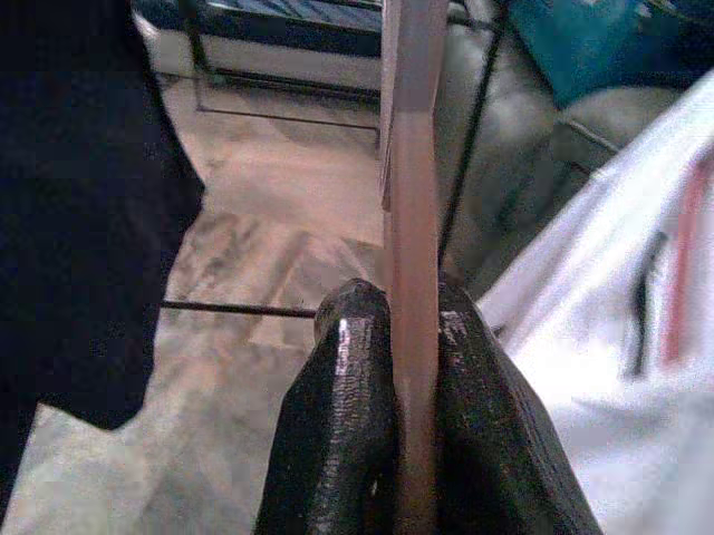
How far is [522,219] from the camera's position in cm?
67.5

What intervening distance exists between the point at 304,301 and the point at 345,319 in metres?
0.846

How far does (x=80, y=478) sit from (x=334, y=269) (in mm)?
556

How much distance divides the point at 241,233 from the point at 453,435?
957 millimetres

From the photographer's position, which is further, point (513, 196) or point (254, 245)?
point (254, 245)

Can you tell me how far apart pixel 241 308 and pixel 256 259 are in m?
0.140

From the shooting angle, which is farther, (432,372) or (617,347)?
(617,347)

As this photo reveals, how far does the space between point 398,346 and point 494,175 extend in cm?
67.1

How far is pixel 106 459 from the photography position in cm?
68.5

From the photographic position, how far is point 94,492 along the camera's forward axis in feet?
2.157

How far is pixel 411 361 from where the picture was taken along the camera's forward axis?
0.063 m

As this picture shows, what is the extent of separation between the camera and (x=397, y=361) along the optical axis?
64 mm

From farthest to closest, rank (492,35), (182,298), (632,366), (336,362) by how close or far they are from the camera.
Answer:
(182,298)
(492,35)
(632,366)
(336,362)

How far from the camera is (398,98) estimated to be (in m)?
0.072

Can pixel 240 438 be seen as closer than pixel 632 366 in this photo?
No

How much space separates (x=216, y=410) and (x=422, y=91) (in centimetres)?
77.9

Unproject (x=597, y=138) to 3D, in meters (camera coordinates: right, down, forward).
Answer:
(0.274, -0.141, 0.519)

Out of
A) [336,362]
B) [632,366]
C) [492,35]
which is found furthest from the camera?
[492,35]

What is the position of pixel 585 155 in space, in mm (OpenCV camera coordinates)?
(269, -126, 538)

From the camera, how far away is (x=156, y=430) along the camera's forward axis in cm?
72.2

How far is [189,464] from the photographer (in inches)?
27.62

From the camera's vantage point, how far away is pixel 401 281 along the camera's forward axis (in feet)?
0.216

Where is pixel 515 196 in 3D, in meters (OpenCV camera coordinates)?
(0.232, -0.096, 0.668)
